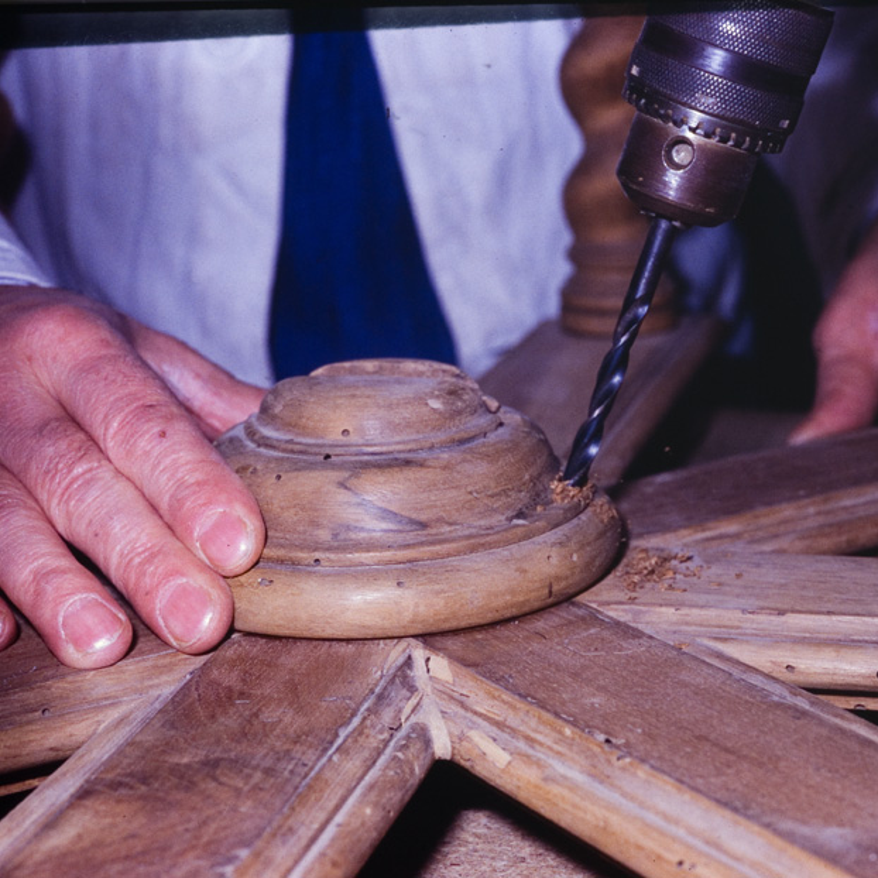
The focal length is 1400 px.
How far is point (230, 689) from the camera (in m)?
0.35
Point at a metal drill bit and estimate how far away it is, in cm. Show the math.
Position in the image: (620, 349)
Edge pixels: (572, 484), (665, 219)
Apparent size = sqrt((665 - 572)**2 + (484 - 219)**2) = 281 px
Physical size ~ 8.0 cm
Depth = focal length * physical size / apparent size = 1400 * 8.0 / 281 = 39.9 cm
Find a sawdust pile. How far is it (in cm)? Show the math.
Position in the image: (655, 570)
Edge pixels: (617, 575), (698, 568)
Apparent size = sqrt((698 - 617)**2 + (575 - 568)**2) = 81 px
Physical size ~ 2.4 cm
Depth = focal length * physical size / apparent size = 1400 * 2.4 / 81 = 41.5 cm
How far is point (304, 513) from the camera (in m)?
0.38
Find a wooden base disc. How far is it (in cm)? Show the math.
Position in the image: (407, 507)
Edge pixels: (223, 453), (618, 535)
Apparent size = sqrt((618 - 223)**2 + (535 - 453)**2) = 403 px
Physical size ~ 11.1 cm
Depth = focal length * physical size / apparent size = 1400 * 11.1 / 403 = 38.6 cm
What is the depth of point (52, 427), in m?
0.41
